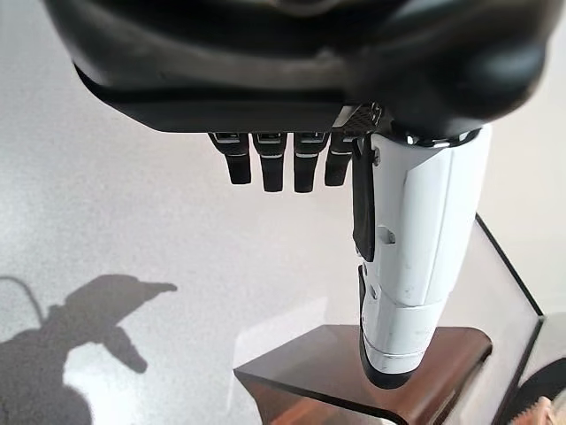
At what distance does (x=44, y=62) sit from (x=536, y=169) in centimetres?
192.9

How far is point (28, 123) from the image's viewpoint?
20.66 inches

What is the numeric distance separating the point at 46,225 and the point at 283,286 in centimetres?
47.5

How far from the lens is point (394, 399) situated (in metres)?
0.296

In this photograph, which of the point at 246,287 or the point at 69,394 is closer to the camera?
the point at 69,394

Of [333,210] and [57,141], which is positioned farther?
[333,210]

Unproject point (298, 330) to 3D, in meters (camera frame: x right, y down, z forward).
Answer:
(0.016, 0.284, 0.666)

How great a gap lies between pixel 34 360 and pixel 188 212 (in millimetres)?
337

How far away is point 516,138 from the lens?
1.398 m

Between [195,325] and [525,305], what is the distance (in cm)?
202.1

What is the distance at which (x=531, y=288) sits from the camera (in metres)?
1.727

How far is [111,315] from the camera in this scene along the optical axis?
468 millimetres

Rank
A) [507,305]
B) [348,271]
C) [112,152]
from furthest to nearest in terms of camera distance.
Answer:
[507,305] → [348,271] → [112,152]

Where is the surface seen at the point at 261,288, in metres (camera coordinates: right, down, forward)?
(-0.069, 0.183, 0.658)

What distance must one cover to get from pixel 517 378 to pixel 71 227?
177.8 cm

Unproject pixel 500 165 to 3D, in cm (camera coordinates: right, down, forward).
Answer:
(109.6, -22.7, 149.8)

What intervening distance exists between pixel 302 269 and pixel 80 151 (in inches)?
21.77

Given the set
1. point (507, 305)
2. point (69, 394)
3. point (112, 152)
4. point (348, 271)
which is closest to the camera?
point (69, 394)

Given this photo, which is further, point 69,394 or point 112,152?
point 112,152

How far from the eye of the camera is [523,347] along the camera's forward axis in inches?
57.76

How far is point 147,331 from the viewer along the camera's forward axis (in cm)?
48.6

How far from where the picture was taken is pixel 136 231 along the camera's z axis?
21.59 inches

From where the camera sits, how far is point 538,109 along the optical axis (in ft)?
4.248
